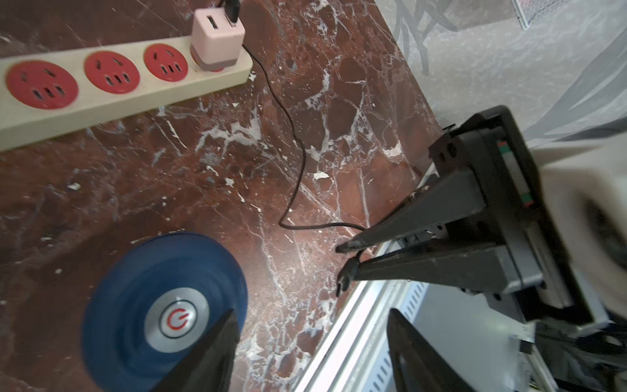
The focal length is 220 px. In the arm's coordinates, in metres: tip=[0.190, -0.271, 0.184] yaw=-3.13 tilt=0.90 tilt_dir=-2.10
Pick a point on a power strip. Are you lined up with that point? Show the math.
Power strip: at (94, 101)
Where the gripper would land if lowered straight down: (224, 284)
Error right in the picture ≈ -0.123 m
Error up in the picture ≈ 0.143 m
Picture right, in the arm's axes = (cos(yaw), sin(yaw)) = (cos(-3.13), sin(-3.13)) = (-1.000, -0.012)
Picture up, in the arm's axes = (-sin(yaw), cos(yaw)) = (0.012, -1.000)
Move = error right × picture right + error up × picture up = -0.123 × (-1.000, -0.012) + 0.143 × (0.012, -1.000) = (0.125, -0.142) m
Target = tip + move = (0.190, -0.271) + (0.125, -0.142) = (0.315, -0.413) m
Length of the move = √(0.125² + (-0.142)²) = 0.189 m
Lined up (within 0.02 m)? 0.189 ≥ 0.02, so no
